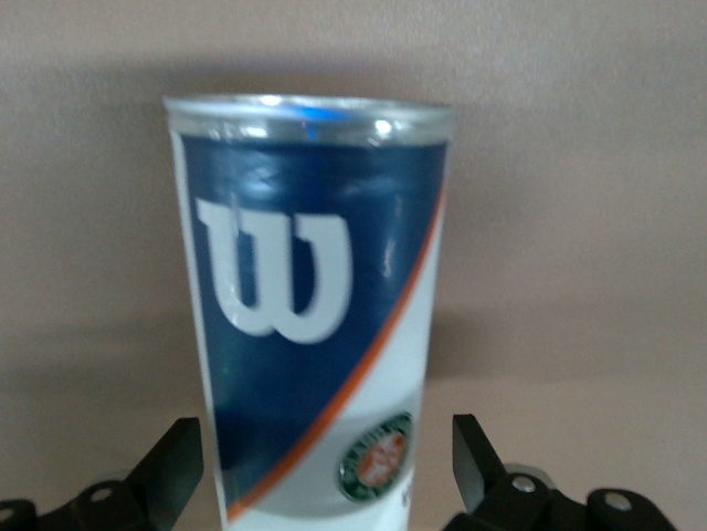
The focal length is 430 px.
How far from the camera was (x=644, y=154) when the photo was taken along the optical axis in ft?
0.508

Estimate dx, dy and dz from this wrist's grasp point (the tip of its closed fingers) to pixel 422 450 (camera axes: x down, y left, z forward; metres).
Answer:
(0.033, -0.044, 0.051)

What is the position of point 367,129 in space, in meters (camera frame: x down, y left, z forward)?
(-0.031, -0.002, 0.096)

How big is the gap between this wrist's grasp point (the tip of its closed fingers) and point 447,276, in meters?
0.075

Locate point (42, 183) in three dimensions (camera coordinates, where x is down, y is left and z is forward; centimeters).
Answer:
(-3.2, 11.8, 15.9)

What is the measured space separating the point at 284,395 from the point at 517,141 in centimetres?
11.8

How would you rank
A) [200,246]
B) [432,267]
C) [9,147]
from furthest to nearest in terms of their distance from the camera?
1. [9,147]
2. [432,267]
3. [200,246]

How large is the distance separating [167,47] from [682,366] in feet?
0.814

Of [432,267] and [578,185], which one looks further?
[578,185]

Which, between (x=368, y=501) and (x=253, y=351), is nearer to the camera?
(x=253, y=351)

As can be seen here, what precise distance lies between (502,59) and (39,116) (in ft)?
0.530

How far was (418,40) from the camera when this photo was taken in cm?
14.0

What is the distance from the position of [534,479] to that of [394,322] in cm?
5.2

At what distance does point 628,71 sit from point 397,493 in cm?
16.3

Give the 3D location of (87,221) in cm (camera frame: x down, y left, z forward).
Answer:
(-1.8, 10.5, 16.5)

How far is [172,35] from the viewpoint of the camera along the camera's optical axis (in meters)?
0.139

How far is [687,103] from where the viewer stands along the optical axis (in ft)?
0.485

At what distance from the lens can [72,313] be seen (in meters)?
0.182

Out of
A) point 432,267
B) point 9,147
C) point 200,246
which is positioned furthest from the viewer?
point 9,147

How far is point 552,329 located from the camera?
0.185m

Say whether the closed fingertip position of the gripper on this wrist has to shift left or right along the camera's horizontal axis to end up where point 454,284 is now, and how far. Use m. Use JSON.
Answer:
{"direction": "right", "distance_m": 0.051}

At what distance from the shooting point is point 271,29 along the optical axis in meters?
0.138

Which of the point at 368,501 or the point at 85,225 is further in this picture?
the point at 85,225

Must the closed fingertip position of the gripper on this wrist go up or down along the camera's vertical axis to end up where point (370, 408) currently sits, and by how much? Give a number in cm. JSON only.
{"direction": "up", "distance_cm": 2.0}

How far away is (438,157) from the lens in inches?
4.66

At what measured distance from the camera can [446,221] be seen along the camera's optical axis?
16.5 centimetres

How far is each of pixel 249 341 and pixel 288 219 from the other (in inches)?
1.40
